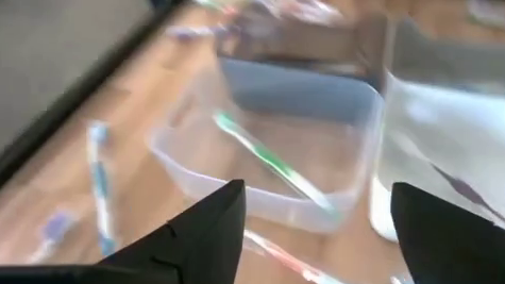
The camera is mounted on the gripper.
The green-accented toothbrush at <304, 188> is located 22.3 centimeters from the end effector's fingertips.
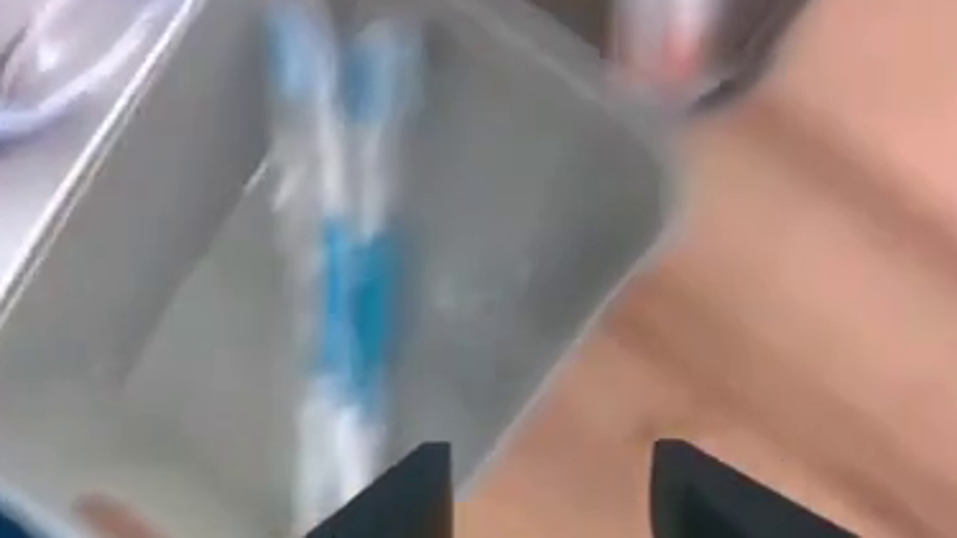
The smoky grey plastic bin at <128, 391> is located 25.1 centimeters from the end effector's fingertips.
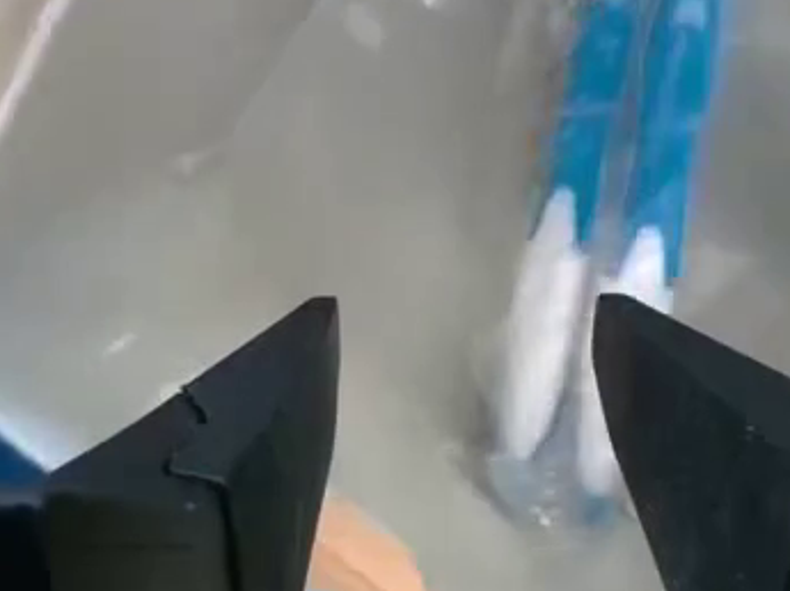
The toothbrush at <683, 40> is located 6.4 centimeters from the end effector's fingertips.
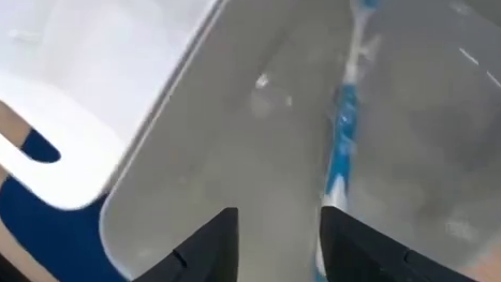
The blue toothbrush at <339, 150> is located 9.6 centimeters from the end effector's fingertips.
